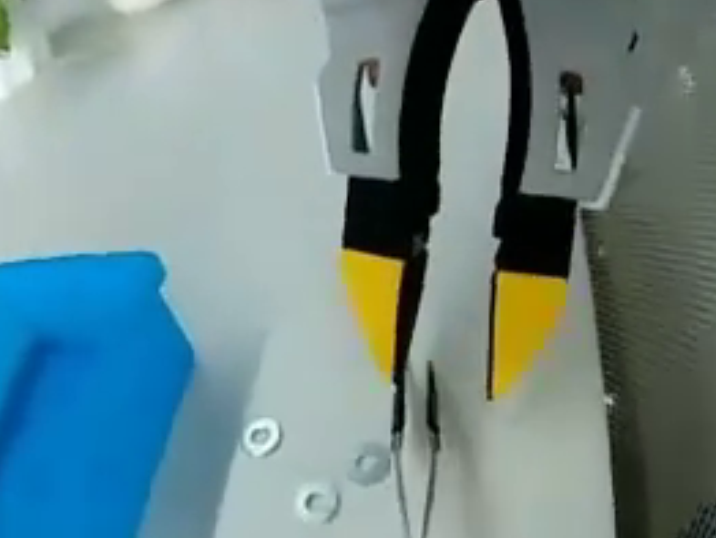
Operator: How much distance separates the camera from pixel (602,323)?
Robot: It's 9.7 in away.
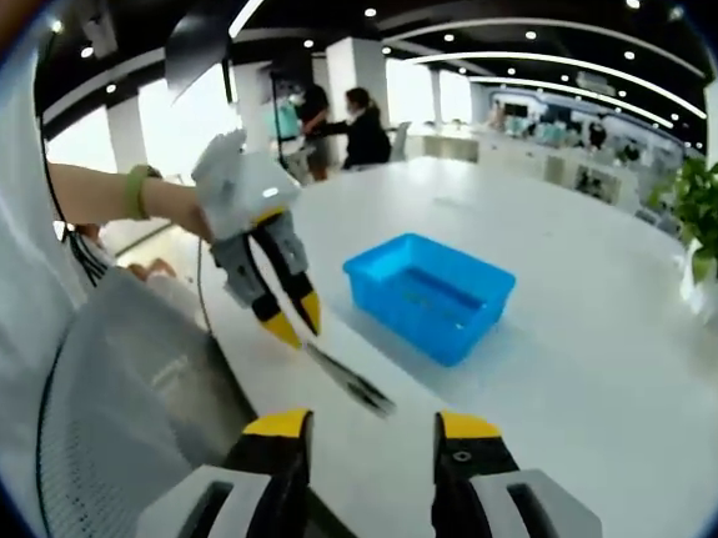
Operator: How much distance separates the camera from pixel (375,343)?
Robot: It's 10.7 in away.
